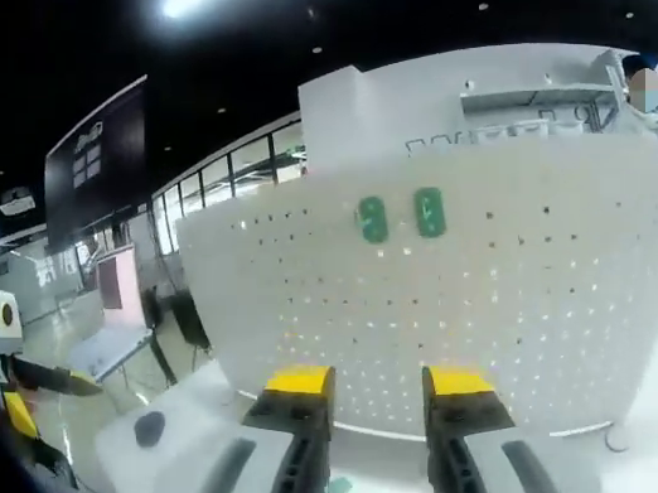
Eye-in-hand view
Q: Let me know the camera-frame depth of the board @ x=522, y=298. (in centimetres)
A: Approximately 19.3 centimeters.
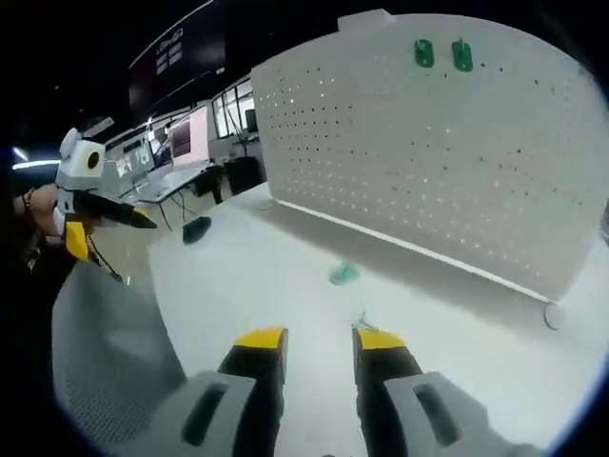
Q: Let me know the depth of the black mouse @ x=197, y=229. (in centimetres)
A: Approximately 44.9 centimeters.
